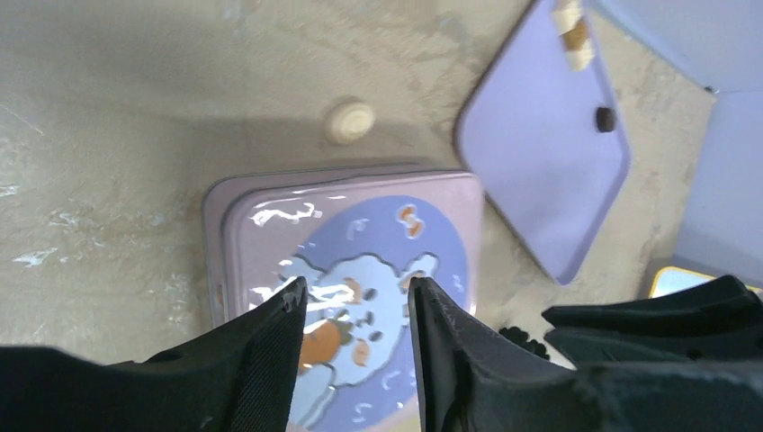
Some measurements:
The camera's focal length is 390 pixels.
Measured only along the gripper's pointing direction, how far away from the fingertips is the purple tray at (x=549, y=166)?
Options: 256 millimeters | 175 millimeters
256 millimeters
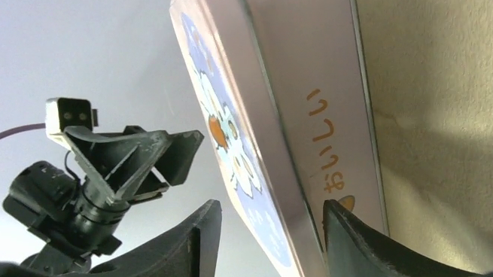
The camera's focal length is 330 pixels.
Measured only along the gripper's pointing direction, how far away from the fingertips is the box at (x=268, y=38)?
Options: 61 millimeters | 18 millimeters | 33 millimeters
33 millimeters
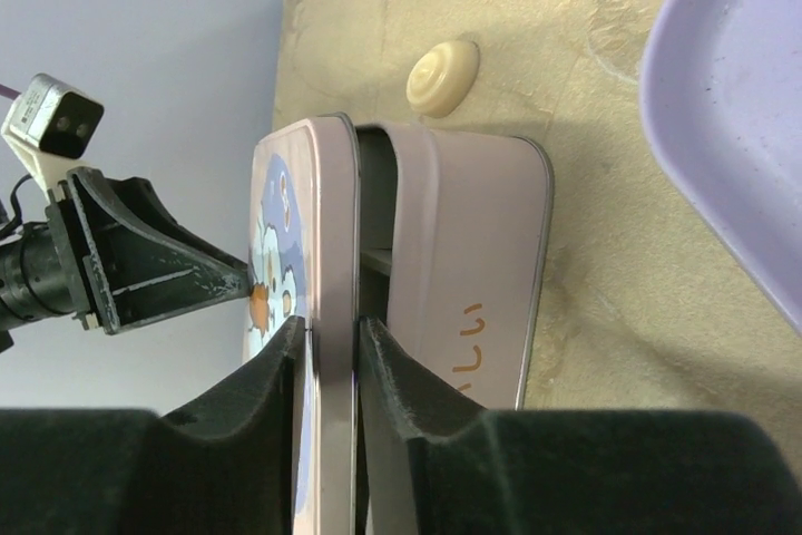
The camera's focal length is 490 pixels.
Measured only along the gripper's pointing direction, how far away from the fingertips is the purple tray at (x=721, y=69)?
21 millimeters
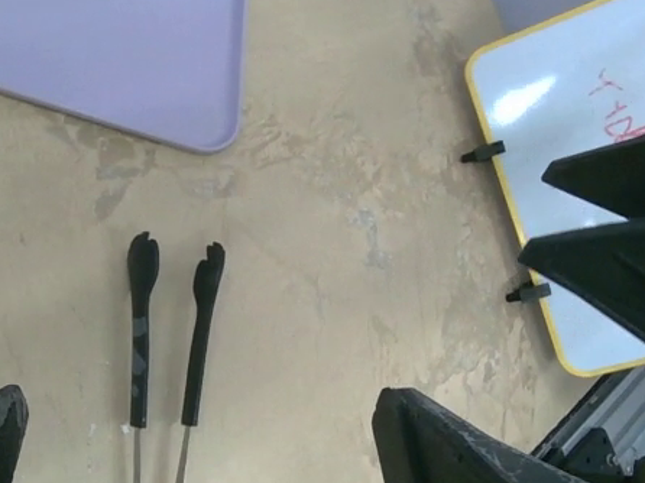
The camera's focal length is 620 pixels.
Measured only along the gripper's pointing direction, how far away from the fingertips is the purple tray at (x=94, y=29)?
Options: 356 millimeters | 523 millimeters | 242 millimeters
356 millimeters
